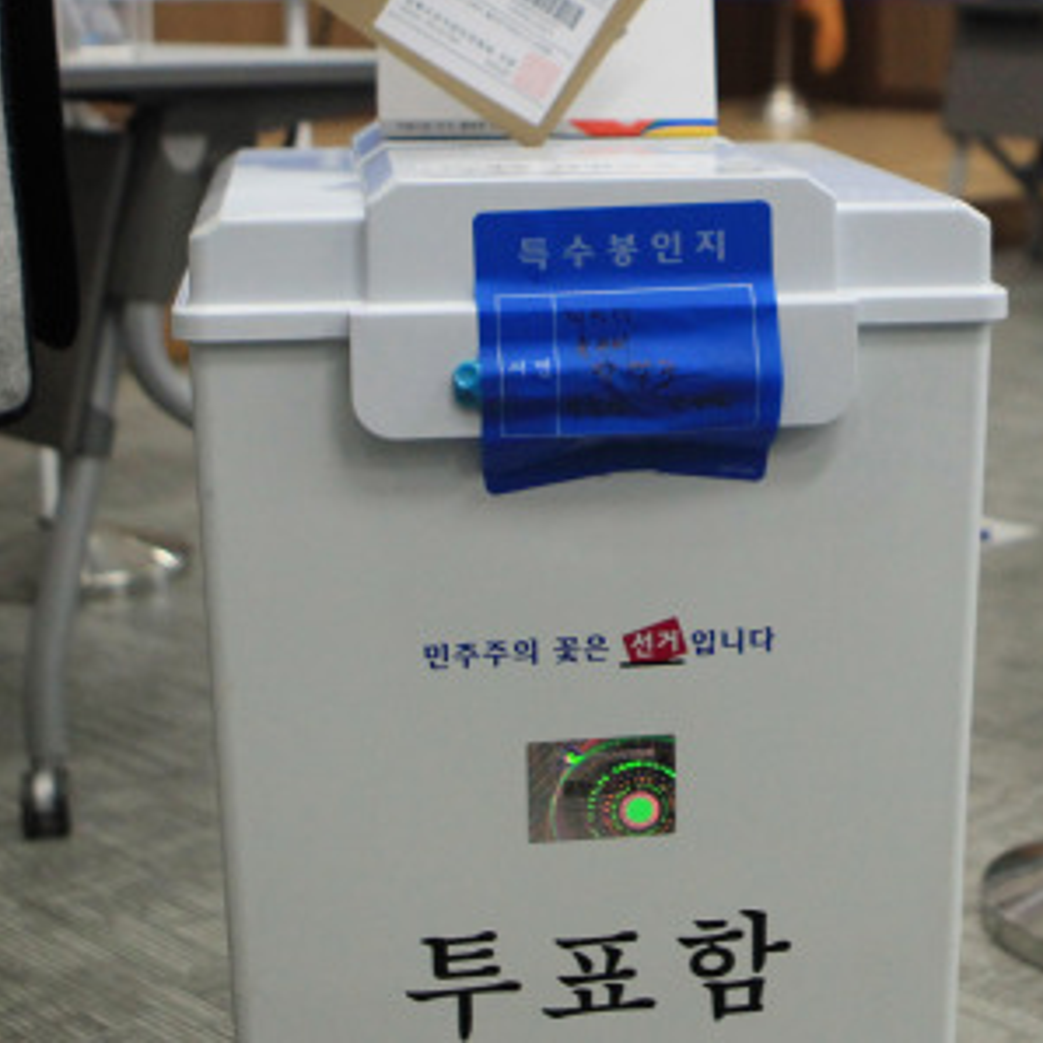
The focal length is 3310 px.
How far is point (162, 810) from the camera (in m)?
2.928
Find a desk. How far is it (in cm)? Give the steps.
Pixel: (134, 299)
Edges: (22, 831), (211, 47)
Size in the image = √((211 − 22)² + (831 − 47)²) = 806 px
Physical size ≈ 73.9 cm
Distance from the camera = focal length × physical size / size in the image = 3310 × 73.9 / 806 = 303.5 cm
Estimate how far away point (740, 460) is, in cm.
201.8
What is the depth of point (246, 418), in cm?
198.9
